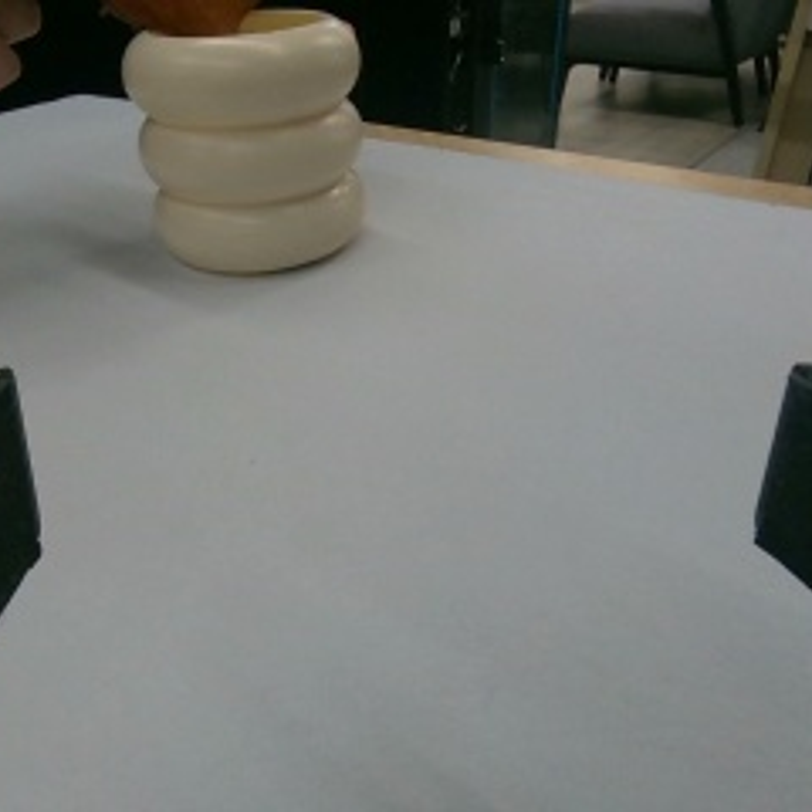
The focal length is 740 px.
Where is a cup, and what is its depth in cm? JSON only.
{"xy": [252, 143], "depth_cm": 30.4}
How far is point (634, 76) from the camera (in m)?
3.809
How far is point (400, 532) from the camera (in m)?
0.198
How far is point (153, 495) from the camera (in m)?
0.216
